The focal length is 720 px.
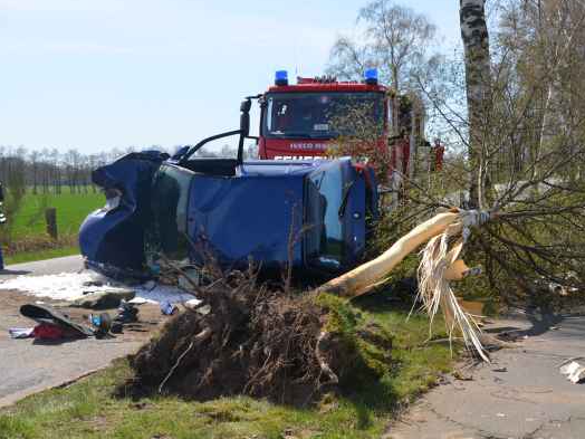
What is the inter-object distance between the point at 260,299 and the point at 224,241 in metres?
3.02

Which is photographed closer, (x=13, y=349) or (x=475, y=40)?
(x=13, y=349)

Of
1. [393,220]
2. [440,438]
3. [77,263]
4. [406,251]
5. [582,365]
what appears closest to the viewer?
[440,438]

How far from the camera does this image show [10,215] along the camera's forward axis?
60.4ft

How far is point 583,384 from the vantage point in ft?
17.0

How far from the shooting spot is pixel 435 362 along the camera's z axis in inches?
228

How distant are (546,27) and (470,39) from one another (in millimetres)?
1794

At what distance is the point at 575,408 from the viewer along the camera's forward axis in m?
4.66

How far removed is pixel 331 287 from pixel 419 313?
1.61 meters

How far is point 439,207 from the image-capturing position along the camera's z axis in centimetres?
877

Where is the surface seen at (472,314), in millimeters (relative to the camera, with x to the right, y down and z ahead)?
(1905, 1002, 7525)

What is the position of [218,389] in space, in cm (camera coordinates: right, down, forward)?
(-52, 118, 500)

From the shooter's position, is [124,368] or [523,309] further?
[523,309]

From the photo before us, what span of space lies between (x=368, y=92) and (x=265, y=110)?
5.77ft

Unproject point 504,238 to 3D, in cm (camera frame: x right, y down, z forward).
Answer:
(254, 23, 854)

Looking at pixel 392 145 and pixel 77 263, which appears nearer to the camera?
pixel 392 145

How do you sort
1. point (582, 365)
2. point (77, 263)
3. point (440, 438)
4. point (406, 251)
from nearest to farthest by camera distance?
point (440, 438)
point (582, 365)
point (406, 251)
point (77, 263)

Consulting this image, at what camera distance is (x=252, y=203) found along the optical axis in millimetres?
8209

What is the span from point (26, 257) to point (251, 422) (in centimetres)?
1263

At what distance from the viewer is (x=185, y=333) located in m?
5.24

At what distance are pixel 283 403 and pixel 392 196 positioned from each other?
16.1 ft

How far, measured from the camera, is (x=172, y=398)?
4939mm

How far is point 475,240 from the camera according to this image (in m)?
8.51
